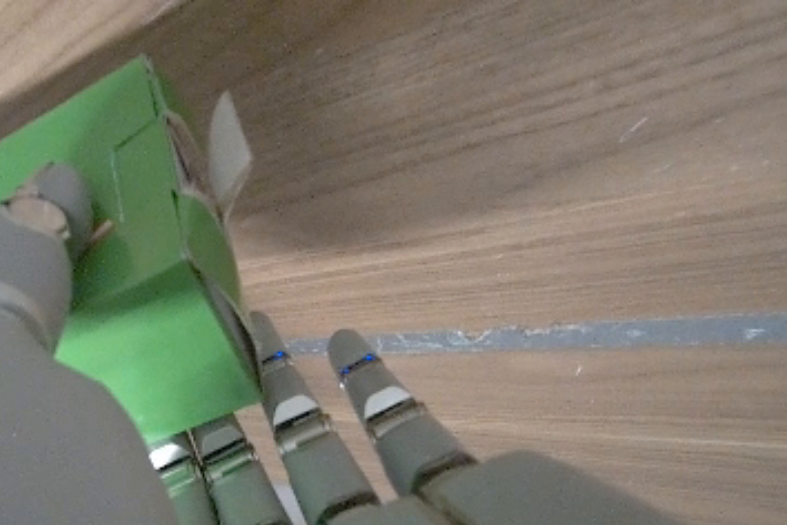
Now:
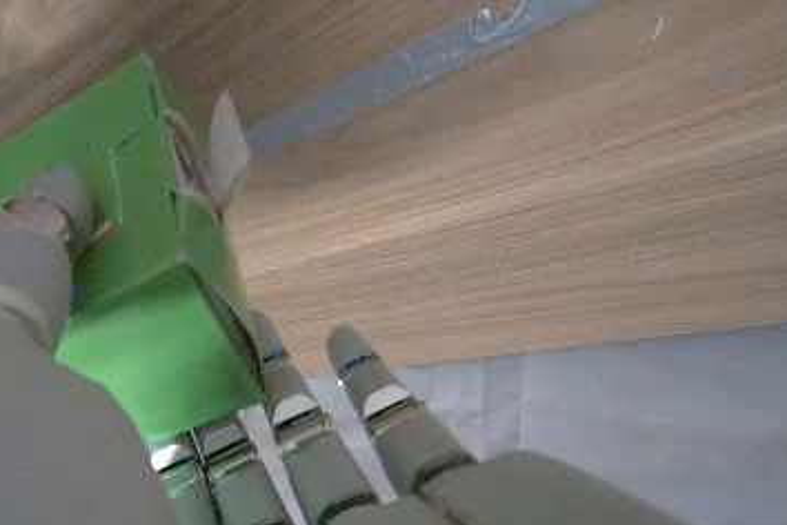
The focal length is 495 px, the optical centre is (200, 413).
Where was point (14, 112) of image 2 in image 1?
hidden
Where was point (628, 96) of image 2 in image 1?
[560, 396]
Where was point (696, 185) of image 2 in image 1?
[614, 454]
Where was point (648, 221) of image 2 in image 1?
[580, 464]
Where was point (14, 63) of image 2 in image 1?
hidden
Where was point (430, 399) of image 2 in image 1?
out of view
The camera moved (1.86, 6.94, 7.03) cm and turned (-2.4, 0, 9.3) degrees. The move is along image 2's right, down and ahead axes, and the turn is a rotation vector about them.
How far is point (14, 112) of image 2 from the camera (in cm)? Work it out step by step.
In image 1: hidden, so can't triangulate
Estimated depth ≈ 27.5 cm
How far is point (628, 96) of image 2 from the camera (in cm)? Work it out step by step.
In image 1: (560, 396)
Lens distortion: small, but non-square pixels can throw off triangulation
Estimated depth ≈ 20.8 cm
